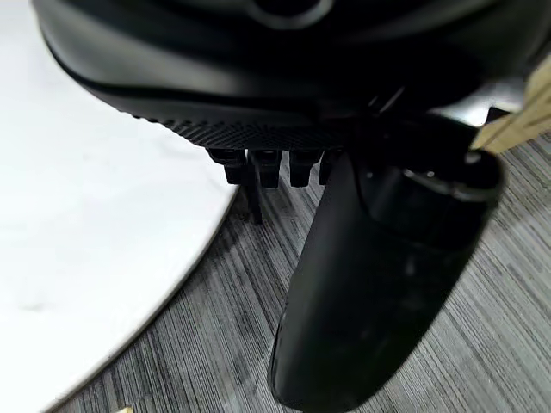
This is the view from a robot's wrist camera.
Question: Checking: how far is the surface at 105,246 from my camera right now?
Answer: Roughly 10.2 inches.

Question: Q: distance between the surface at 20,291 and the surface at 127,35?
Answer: Roughly 12.1 inches.

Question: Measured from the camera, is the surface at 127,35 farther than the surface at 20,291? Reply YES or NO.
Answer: NO.

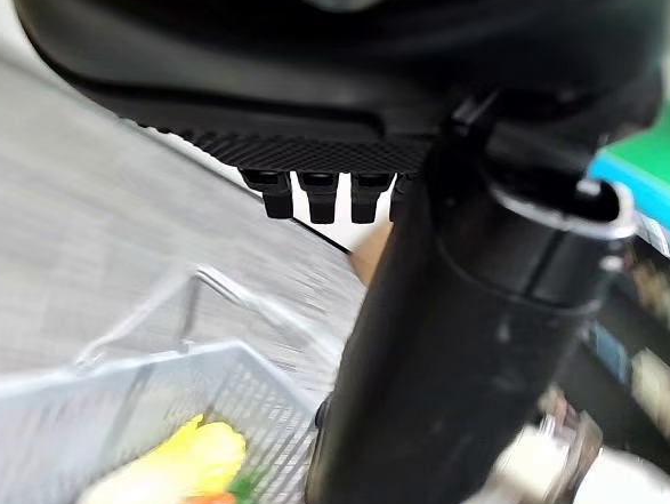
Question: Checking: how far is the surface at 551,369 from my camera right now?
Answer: Roughly 2.5 inches.

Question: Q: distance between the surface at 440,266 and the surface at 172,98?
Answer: Roughly 2.2 inches.

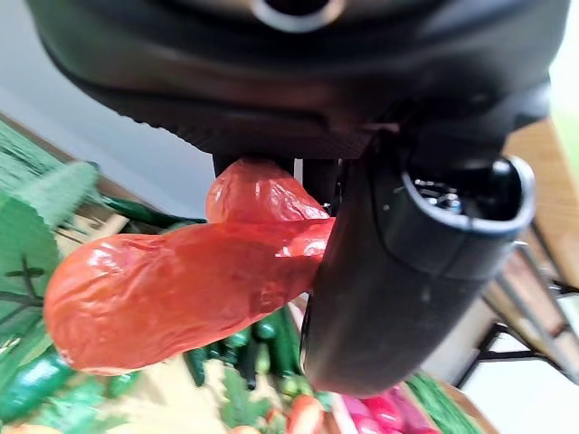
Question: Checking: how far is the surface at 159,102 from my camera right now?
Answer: Roughly 2.1 inches.

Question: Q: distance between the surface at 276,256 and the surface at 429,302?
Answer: Roughly 1.6 inches.

